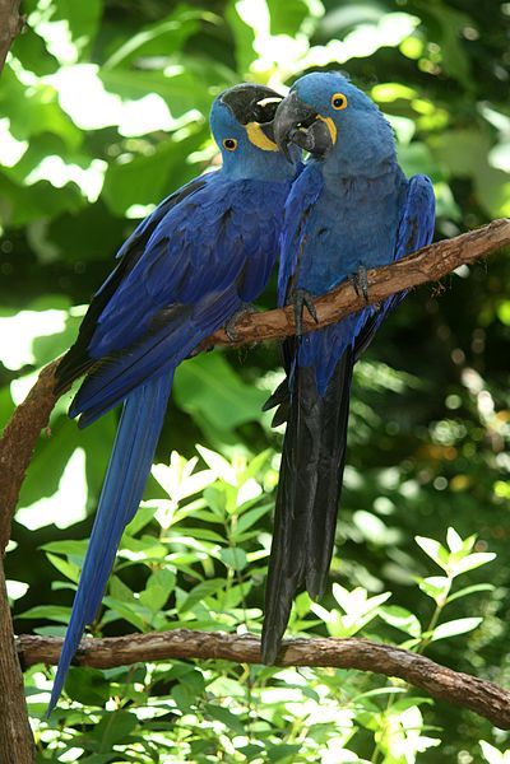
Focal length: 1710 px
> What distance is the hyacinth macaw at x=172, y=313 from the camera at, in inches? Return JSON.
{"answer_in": 87.8}
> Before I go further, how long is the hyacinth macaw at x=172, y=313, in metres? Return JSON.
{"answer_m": 0.860}
